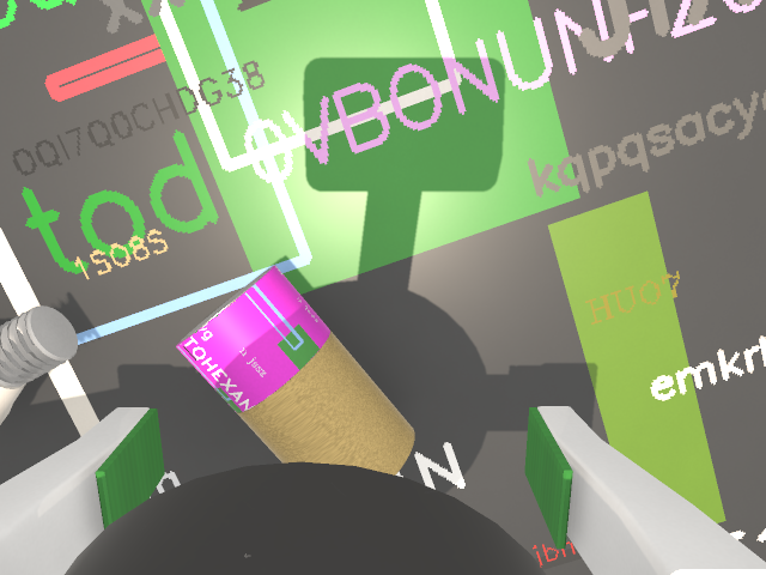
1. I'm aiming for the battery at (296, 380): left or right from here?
left
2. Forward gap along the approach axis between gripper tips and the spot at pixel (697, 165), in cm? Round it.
about 3 cm
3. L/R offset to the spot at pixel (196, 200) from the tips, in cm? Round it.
left: 4 cm
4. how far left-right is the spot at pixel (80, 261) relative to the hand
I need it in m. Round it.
left: 0.08 m
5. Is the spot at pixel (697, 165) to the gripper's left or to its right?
right
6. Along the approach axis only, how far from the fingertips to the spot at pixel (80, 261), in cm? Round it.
about 3 cm
